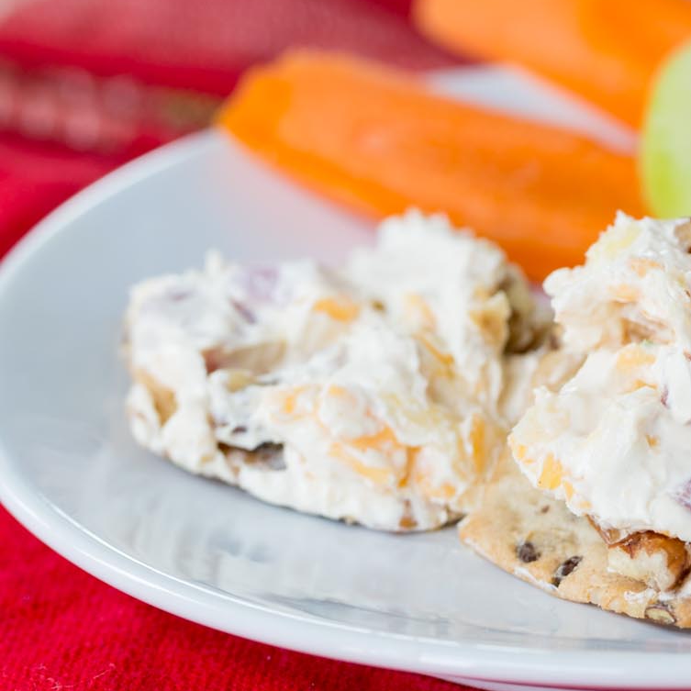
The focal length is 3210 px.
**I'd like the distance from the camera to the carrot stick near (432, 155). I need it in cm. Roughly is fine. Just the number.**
34

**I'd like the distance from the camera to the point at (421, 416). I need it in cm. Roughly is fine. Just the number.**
29

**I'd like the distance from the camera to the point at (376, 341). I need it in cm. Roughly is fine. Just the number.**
29

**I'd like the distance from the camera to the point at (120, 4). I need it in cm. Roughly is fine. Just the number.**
44

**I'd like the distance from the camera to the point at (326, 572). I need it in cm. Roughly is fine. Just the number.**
28

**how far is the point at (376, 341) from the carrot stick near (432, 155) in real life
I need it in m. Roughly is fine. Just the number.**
0.04

